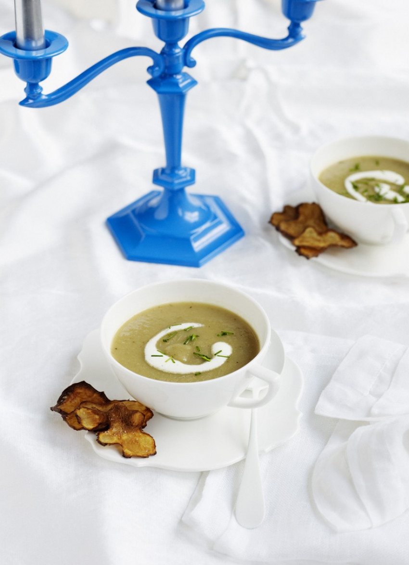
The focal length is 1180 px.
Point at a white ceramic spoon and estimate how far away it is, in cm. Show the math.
Position in the image: (250, 476)
Endpoints: (249, 528), (257, 379)
Apparent span = sqrt((257 - 249)^2 + (528 - 379)^2) = 149 px
Real span ≈ 9.9 cm
Depth = focal length * real span / apparent span = 1180 * 9.9 / 149 = 78.4 cm
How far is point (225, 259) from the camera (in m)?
1.037
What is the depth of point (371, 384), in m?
0.853
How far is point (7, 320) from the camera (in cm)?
95.0
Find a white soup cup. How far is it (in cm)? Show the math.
Position in the image: (198, 390)
Endpoints: (102, 326), (278, 373)
Apparent span = sqrt((278 - 102)^2 + (373 - 326)^2) = 182 px
Real span ≈ 12.4 cm
Depth = focal length * real span / apparent span = 1180 * 12.4 / 182 = 80.4 cm
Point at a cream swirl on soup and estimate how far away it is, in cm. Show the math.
Position in the image: (182, 366)
Endpoints: (145, 353), (229, 356)
Apparent span = sqrt((229 - 145)^2 + (356 - 353)^2) = 84 px
Real span ≈ 5.8 cm
Depth = focal length * real span / apparent span = 1180 * 5.8 / 84 = 81.5 cm
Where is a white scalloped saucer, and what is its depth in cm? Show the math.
Position in the image: (204, 431)
Endpoints: (73, 380), (294, 433)
Apparent span = sqrt((294 - 73)^2 + (433 - 380)^2) = 227 px
Real span ≈ 15.6 cm
Depth = focal length * real span / apparent span = 1180 * 15.6 / 227 = 81.1 cm
